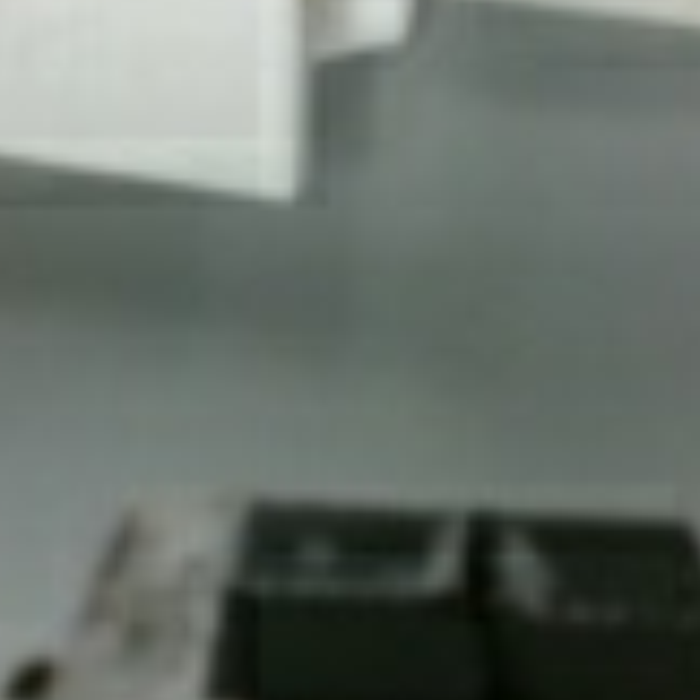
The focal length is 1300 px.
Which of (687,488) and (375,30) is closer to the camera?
(375,30)

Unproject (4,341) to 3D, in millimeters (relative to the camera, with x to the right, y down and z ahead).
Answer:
(-36, -1, 140)

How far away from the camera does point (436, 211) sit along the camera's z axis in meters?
0.132

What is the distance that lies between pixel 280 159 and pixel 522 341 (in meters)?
0.048

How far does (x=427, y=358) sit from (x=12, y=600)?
0.191ft

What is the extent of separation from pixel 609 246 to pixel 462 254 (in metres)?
0.015

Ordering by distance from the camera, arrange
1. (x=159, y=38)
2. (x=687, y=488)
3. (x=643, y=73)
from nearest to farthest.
(x=159, y=38) < (x=643, y=73) < (x=687, y=488)

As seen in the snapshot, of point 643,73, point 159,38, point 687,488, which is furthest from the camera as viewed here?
point 687,488

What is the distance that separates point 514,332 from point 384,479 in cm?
2.3

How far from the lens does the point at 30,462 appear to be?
14.7 centimetres

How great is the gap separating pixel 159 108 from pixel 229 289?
39 millimetres

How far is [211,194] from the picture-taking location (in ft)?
0.433

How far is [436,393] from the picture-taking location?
141 millimetres

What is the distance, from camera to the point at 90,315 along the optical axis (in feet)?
0.454

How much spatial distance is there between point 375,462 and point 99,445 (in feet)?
0.100

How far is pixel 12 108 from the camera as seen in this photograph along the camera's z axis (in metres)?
0.101

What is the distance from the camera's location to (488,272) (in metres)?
0.135

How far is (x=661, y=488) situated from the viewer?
146 millimetres

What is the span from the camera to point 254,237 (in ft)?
0.439

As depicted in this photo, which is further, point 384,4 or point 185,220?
point 185,220

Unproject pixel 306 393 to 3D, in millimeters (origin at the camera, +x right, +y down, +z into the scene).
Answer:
(-5, 5, 142)

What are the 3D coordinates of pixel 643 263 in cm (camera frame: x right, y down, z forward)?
(3.0, -0.9, 13.4)
